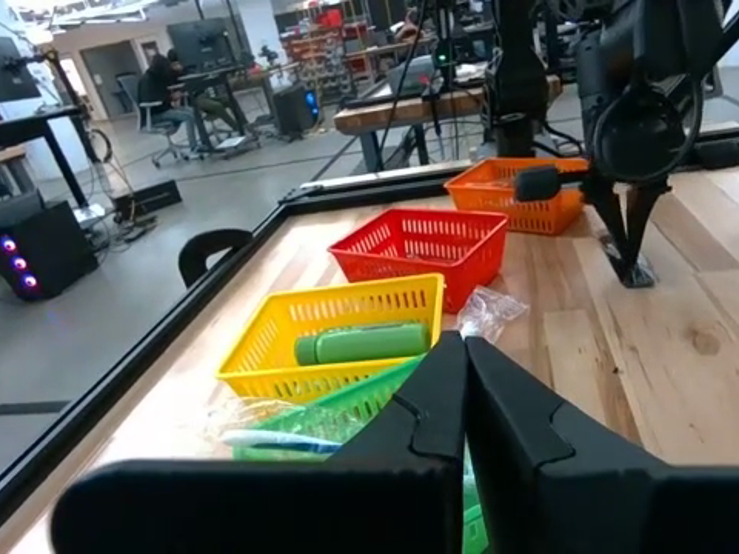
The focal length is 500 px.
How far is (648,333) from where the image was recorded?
38.7 cm

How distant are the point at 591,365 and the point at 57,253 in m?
3.943

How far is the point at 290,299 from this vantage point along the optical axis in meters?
0.485

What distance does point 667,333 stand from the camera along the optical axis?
1.250 ft

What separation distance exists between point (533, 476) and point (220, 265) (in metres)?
0.697

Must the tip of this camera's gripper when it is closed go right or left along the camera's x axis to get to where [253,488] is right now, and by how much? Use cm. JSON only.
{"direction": "left", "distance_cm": 2.9}

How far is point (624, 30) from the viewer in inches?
13.85

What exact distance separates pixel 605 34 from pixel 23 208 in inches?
158.64

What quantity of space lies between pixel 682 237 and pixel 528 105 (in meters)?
0.266

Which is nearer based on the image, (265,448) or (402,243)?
(265,448)

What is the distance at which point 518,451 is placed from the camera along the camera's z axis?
0.210 ft

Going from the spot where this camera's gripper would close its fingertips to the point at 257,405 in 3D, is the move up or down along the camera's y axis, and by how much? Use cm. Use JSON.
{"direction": "down", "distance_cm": 6.3}

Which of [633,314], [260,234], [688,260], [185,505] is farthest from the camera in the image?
[260,234]

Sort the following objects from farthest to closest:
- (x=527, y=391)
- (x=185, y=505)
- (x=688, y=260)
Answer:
(x=688, y=260)
(x=527, y=391)
(x=185, y=505)

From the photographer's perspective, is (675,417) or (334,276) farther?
(334,276)

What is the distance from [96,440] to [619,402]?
0.426m

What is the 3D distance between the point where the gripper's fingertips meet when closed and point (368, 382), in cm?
22.1

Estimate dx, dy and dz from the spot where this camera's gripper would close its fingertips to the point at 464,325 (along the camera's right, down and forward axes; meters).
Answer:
(0.042, 0.012, 0.221)

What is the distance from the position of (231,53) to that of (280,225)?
172.52 inches

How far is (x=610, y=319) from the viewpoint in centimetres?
41.7

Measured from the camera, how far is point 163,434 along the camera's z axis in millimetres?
433

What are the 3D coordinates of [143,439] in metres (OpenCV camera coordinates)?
(-0.187, 0.136, 0.433)

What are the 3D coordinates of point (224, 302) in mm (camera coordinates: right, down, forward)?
(-180, 32, 645)

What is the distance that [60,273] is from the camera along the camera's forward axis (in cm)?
360.3

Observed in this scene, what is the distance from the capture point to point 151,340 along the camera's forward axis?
0.554 m

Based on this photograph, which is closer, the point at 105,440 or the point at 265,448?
the point at 265,448

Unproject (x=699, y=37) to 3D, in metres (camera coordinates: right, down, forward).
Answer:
(0.229, -0.166, 0.323)
